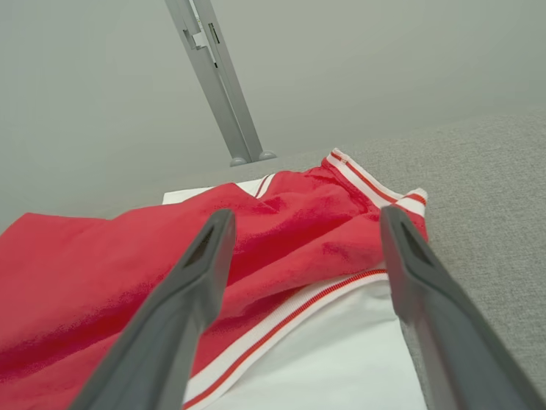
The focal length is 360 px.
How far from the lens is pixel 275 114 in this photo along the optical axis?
0.707 metres

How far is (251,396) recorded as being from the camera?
7.51 inches

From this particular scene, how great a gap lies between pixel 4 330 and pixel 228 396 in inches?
6.16

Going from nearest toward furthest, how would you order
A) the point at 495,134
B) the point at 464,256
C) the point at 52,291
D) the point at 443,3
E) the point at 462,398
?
1. the point at 462,398
2. the point at 464,256
3. the point at 52,291
4. the point at 495,134
5. the point at 443,3

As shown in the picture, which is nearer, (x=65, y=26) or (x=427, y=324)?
(x=427, y=324)

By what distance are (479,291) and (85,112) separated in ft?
2.625

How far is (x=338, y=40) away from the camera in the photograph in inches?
23.94

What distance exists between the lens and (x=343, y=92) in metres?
0.657

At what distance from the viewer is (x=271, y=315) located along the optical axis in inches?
8.24

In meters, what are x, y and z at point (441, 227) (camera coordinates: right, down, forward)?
(0.119, 0.016, 0.250)

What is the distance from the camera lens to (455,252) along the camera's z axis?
228 mm

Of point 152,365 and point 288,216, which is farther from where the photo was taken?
point 288,216

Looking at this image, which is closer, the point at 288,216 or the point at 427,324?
the point at 427,324

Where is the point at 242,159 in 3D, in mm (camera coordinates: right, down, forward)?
(-65, -98, 779)

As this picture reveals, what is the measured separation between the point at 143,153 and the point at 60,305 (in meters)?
0.611

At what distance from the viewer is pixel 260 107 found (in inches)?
27.75

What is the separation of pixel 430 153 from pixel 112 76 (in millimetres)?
631

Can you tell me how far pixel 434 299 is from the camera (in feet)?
0.248

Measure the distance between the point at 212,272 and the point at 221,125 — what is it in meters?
0.684

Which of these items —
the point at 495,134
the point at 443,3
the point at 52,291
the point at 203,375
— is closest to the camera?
the point at 203,375

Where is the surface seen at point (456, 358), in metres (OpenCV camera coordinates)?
(0.033, 0.028, 0.064)

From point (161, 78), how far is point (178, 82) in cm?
3.3

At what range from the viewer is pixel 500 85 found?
23.69 inches
